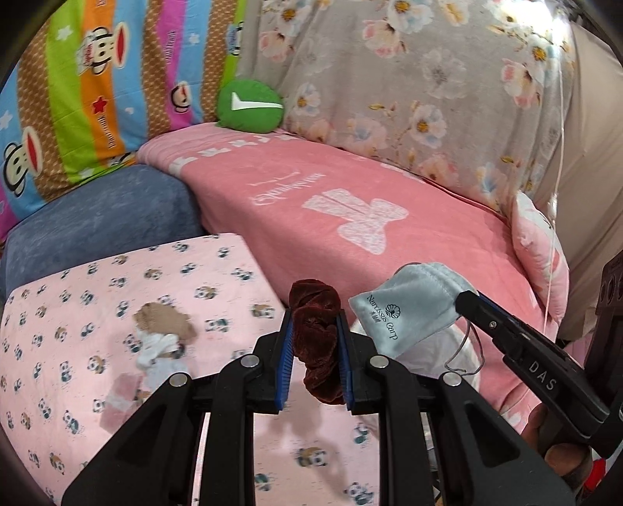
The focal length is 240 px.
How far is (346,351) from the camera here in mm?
89

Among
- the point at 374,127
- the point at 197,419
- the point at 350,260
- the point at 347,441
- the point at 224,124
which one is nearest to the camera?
the point at 197,419

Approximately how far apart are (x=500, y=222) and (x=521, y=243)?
1.155 ft

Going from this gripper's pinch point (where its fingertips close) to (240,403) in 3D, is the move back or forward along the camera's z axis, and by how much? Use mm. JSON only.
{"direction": "back", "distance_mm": 72}

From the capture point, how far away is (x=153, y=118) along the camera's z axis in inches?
27.15

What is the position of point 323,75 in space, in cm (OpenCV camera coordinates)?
(3.0, -80.2, 84.9)

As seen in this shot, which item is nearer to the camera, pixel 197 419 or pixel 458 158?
pixel 197 419

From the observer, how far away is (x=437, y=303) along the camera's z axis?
0.16 metres

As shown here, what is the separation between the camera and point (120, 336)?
0.25 m

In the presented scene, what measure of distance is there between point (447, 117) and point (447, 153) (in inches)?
5.87

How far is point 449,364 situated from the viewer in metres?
0.37

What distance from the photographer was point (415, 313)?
6.39 inches

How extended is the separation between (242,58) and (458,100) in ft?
3.38

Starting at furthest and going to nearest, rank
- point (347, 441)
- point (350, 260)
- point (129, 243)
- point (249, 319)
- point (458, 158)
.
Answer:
point (458, 158)
point (129, 243)
point (350, 260)
point (249, 319)
point (347, 441)

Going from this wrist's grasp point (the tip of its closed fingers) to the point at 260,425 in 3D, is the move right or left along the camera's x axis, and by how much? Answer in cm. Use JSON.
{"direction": "left", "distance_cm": 6.7}

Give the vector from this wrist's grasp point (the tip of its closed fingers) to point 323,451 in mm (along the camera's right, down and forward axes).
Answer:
(8, 197, 82)

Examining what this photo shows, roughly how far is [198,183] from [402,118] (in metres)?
0.79

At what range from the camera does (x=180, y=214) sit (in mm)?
668

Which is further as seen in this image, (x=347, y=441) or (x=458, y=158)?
(x=458, y=158)

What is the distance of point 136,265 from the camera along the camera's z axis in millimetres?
361

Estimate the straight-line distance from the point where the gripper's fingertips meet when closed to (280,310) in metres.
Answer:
0.25

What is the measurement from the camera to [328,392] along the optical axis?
11.3 centimetres

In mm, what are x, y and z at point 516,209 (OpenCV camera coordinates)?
(701, -160, 613)

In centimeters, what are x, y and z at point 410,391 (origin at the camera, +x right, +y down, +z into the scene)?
(2.9, 4.3, 6.3)

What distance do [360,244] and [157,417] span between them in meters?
0.45

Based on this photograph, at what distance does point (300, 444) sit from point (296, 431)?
0.060 ft
